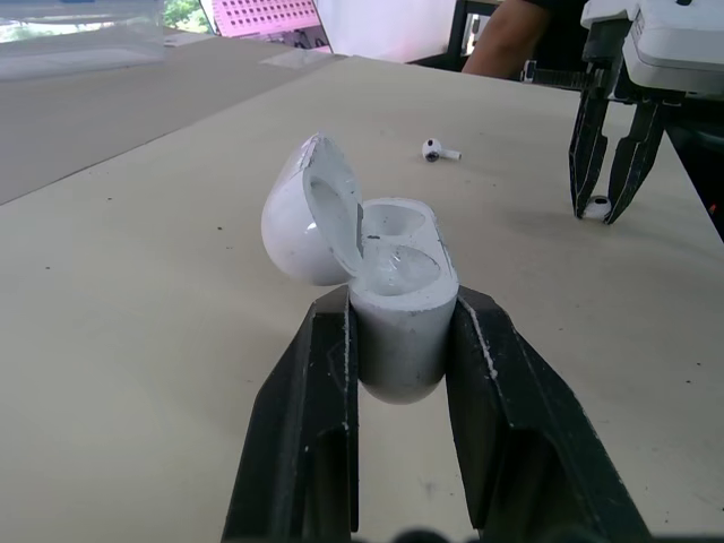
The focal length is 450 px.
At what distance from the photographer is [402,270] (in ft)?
0.28

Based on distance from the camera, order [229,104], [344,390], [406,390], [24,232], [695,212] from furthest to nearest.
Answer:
[229,104], [695,212], [24,232], [406,390], [344,390]

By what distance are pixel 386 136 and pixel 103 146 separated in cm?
20.8

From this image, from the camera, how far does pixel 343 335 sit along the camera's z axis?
0.07 m

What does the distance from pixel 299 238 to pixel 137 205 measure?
0.21 m

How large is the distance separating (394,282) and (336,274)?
0.044ft

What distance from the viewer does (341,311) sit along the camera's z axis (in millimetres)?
77

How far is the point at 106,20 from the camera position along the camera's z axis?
45.3 centimetres

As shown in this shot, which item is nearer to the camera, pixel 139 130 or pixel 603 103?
pixel 603 103

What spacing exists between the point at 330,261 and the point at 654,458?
5.29 inches

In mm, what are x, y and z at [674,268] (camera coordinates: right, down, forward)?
(165, -2, 232)

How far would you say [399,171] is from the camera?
12.14 inches

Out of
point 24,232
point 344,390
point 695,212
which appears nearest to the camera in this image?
point 344,390

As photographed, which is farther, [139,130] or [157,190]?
[139,130]

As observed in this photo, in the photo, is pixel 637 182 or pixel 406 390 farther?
pixel 637 182

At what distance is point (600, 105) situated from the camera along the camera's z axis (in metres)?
0.25

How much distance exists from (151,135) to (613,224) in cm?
32.5

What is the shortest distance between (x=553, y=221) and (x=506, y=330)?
215 mm

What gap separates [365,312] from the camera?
7.7 centimetres

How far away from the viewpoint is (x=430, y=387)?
0.09 meters

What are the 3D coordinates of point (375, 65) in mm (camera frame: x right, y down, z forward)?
(18, -281, 605)

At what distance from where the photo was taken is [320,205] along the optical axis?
0.08 meters

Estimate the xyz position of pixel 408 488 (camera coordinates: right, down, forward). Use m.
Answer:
(0.011, 0.052, 0.106)
